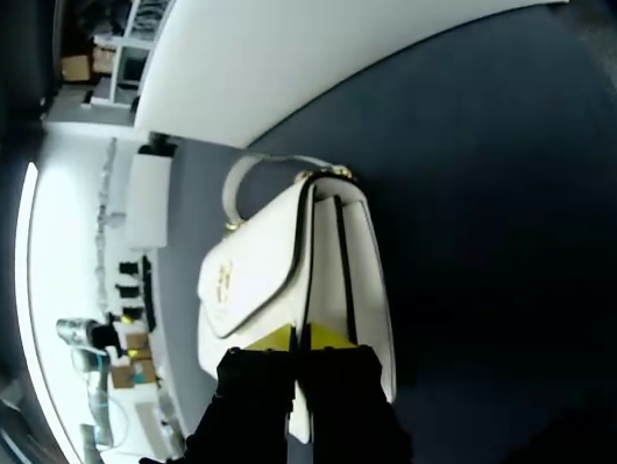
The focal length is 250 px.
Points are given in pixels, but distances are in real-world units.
Query: Find the distance between the spot at pixel [363, 155] and the spot at pixel [408, 55].
Result: Somewhere around 3.3 in.
Query: Compared with the spot at pixel [305, 143], is the spot at pixel [408, 55] farther from the camera? True or false?
Result: False
Query: Of the spot at pixel [314, 95] and the spot at pixel [490, 148], which is a longer way from the camera?
Result: My answer is the spot at pixel [314, 95].
Query: How far is the spot at pixel [326, 143] from where the picture was taken?
Result: Its depth is about 7.6 in.
Query: From where this photo was taken, how far away is the spot at pixel [363, 155]?
Result: The camera is 6.5 in from the spot at pixel [363, 155].
Query: how far is it the spot at pixel [326, 143] to the spot at pixel [418, 153]
Result: About 3.2 in apart.
Query: please estimate depth for the spot at pixel [418, 153]
Result: 5.2 in, roughly.
Query: Kindly provide the distance between the spot at pixel [490, 148] and the spot at pixel [305, 143].
Result: They're about 6.1 in apart.
